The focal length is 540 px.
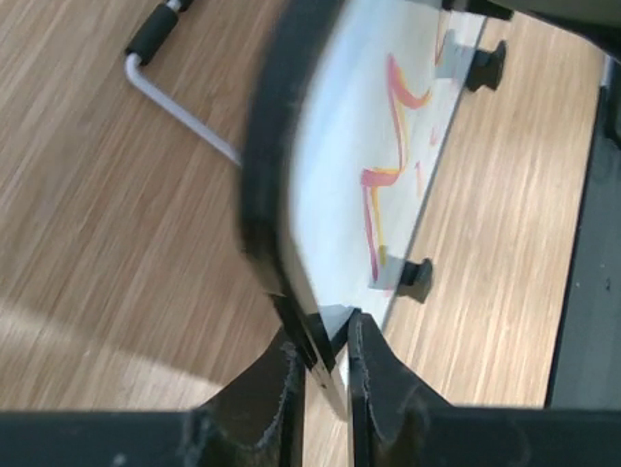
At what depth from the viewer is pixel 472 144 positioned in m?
0.341

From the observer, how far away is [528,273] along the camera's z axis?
35.8cm

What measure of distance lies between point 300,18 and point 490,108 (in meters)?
0.310

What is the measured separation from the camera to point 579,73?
0.428 metres

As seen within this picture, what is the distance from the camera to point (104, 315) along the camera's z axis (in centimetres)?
20.6

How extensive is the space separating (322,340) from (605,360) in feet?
1.178

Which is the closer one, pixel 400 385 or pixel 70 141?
pixel 400 385

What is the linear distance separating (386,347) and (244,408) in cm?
4.1

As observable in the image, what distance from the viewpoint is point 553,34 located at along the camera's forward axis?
41.3 cm

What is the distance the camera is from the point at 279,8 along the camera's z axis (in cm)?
27.1

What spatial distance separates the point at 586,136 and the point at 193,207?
33.9 centimetres

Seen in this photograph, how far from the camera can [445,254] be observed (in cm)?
31.4

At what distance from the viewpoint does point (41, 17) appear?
209 millimetres

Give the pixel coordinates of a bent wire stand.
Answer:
(153, 33)

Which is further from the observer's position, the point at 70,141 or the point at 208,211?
the point at 208,211

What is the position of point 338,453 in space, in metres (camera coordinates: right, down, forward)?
(0.014, 0.107, 0.255)

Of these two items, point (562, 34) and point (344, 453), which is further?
point (562, 34)

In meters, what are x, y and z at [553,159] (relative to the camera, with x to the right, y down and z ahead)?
(0.181, -0.055, 0.392)
